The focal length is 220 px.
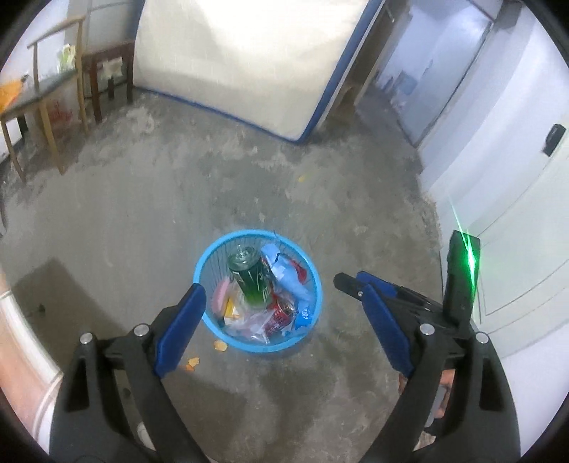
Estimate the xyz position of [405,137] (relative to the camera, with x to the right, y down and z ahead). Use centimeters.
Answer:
(134.1, -102.5, 206.6)

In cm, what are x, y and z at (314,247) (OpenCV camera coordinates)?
(10.1, 6.6, 77.1)

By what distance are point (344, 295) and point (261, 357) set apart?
33.9 cm

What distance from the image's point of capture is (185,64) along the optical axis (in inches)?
36.62

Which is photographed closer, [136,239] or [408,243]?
[136,239]

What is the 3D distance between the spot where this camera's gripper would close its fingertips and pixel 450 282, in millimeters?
143

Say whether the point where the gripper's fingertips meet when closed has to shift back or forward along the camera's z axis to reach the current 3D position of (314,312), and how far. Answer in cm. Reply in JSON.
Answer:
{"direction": "forward", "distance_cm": 27.4}

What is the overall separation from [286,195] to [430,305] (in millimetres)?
731

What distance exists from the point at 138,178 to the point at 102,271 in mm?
394

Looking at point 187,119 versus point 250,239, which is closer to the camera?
point 250,239

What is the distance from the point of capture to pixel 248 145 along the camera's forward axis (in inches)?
39.99

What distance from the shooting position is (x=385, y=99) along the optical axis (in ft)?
10.250

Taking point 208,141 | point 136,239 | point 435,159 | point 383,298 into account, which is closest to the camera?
point 383,298

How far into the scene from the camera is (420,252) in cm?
95.7

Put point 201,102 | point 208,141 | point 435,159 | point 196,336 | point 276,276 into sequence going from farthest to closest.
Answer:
1. point 435,159
2. point 201,102
3. point 208,141
4. point 196,336
5. point 276,276

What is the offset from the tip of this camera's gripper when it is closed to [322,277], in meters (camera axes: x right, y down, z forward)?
(0.119, 0.125, 0.577)

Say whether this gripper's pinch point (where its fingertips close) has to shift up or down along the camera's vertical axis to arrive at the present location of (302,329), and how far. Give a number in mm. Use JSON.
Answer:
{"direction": "down", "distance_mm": 159}

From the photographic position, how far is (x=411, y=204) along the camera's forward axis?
119.4cm

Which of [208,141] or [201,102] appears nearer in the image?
[208,141]

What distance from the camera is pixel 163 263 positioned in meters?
0.569

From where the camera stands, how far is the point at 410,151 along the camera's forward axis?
1815 mm

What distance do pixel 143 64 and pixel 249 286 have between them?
1.612 meters

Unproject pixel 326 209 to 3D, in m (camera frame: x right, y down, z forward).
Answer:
(0.173, -0.082, 0.913)

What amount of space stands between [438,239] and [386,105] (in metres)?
2.743

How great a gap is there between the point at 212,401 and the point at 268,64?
1317 mm

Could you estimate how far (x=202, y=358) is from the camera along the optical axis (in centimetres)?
45.9

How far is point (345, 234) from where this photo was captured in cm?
86.1
